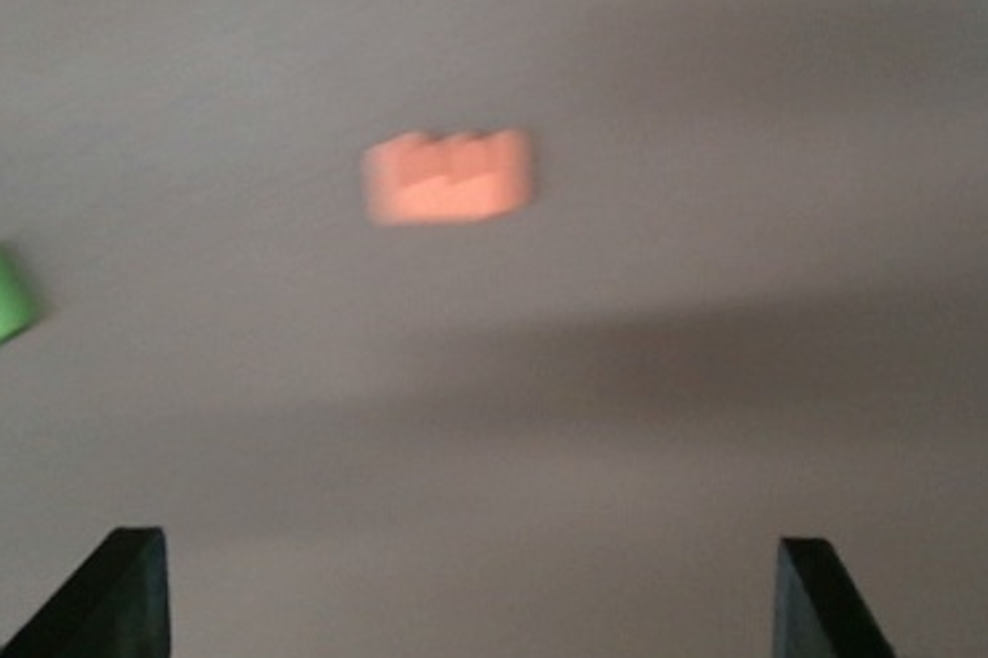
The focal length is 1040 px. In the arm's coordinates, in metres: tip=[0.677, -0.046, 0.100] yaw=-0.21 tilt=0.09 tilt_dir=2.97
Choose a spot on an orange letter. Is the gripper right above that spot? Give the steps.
Orange letter: pixel (451, 177)
Spot straight below the gripper: (535, 399)
Error right in the image ≈ -0.019 m
Error up in the image ≈ 0.058 m
Image right, in the arm's axes = (cos(yaw), sin(yaw)) = (cos(-0.21), sin(-0.21)) = (0.978, -0.208)
Image up, in the arm's axes = (-sin(yaw), cos(yaw)) = (0.208, 0.978)
Move = error right × image right + error up × image up = -0.019 × (0.978, -0.208) + 0.058 × (0.208, 0.978) = (-0.007, 0.061) m
Target = tip + move = (0.677, -0.046) + (-0.007, 0.061) = (0.670, 0.015) m
Length of the move = √((-0.007)² + 0.061²) = 0.061 m
Lined up (within 0.02 m)? 0.061 ≥ 0.02, so no
